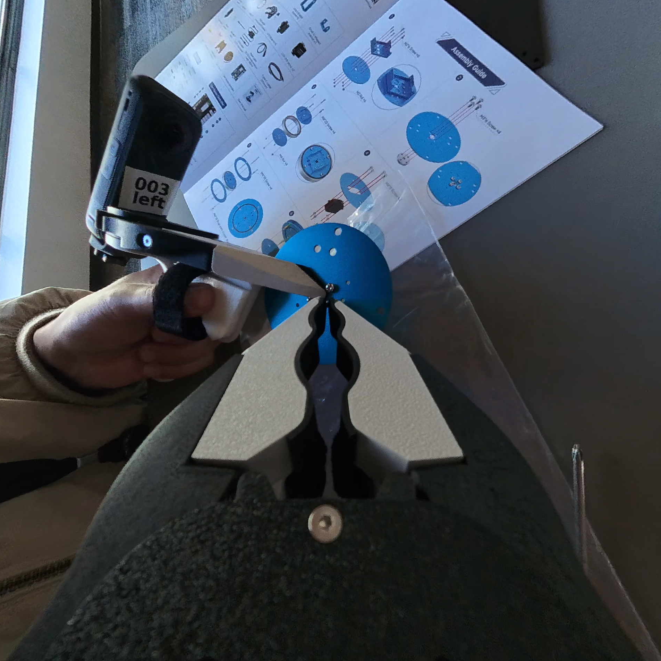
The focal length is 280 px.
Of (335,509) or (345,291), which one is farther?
(345,291)

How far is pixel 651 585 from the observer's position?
0.436ft

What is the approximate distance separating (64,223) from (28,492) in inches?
77.62

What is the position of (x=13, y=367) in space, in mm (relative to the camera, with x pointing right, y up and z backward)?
(-253, -30, -224)

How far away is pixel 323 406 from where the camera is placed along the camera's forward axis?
208 mm

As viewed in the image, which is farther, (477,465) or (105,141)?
(105,141)

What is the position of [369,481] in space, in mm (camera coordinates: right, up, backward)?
(26, -101, -187)

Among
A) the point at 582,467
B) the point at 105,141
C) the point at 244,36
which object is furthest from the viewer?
the point at 105,141

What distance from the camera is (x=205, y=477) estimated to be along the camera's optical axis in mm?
61

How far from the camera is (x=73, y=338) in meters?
0.189

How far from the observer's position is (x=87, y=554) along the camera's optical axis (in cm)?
4.9

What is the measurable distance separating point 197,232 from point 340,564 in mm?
210

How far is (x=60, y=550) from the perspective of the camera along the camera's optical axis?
179 millimetres

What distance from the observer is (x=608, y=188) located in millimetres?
169

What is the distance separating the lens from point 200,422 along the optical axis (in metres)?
0.072

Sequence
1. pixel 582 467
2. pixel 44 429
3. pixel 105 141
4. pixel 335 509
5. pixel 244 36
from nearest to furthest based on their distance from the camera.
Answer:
pixel 335 509
pixel 582 467
pixel 44 429
pixel 244 36
pixel 105 141

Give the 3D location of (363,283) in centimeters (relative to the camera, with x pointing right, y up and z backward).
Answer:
(1.8, 2.5, -15.0)

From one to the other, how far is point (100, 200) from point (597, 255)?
1.053ft

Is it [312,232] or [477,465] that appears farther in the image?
[312,232]

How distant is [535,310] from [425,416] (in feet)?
0.475

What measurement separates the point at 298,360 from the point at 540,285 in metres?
0.166

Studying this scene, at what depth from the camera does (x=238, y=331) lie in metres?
0.171

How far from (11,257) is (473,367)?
6.854ft
